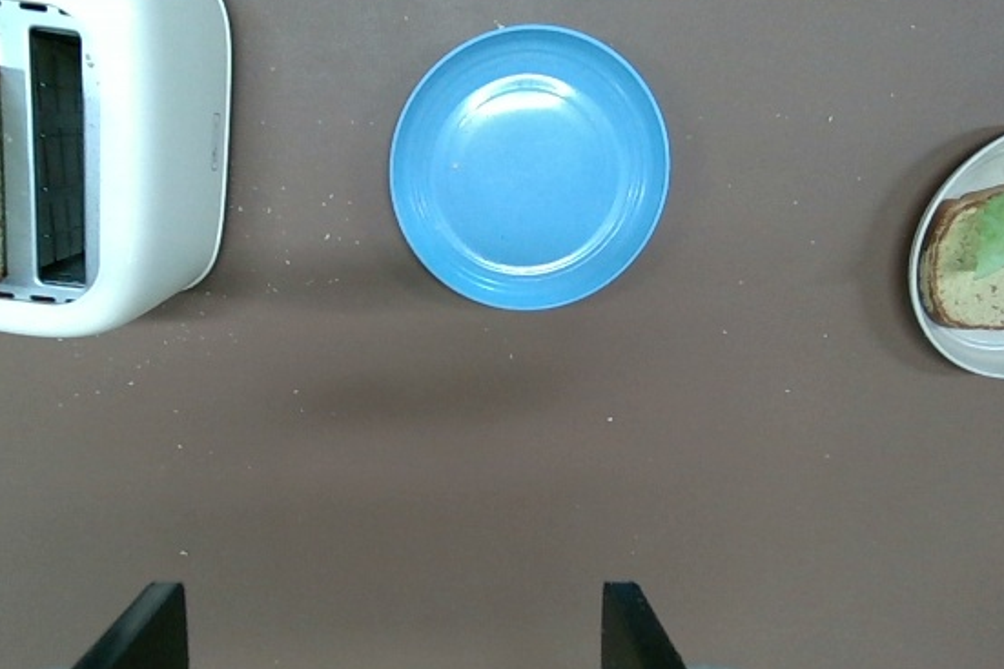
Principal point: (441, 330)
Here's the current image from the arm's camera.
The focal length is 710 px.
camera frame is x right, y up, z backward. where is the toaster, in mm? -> (-166, 148, -341)
